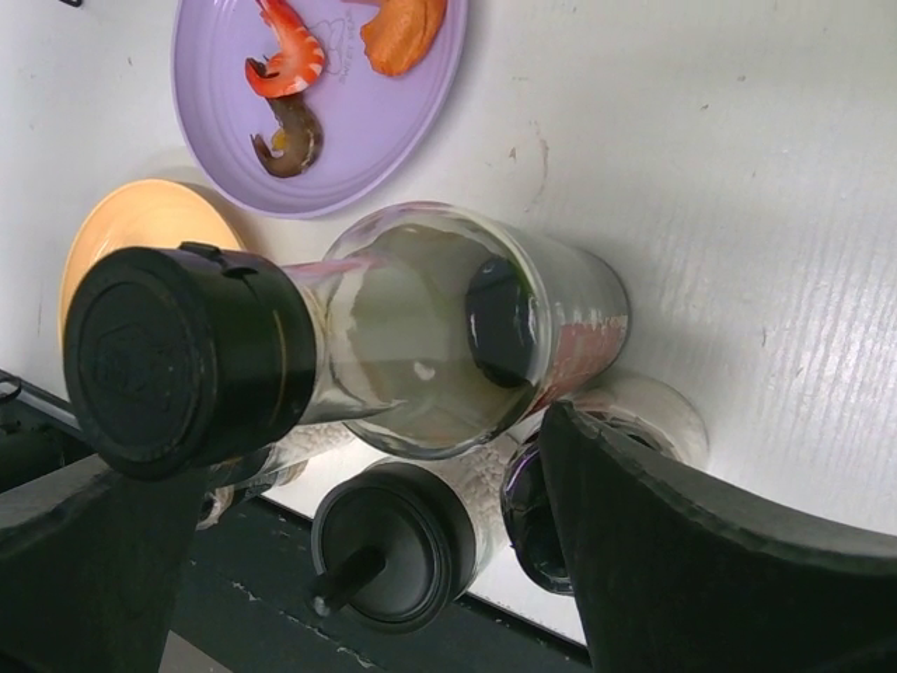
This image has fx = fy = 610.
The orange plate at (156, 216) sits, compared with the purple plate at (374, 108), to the left in the photo.
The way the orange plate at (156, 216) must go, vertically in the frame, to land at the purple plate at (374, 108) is up.
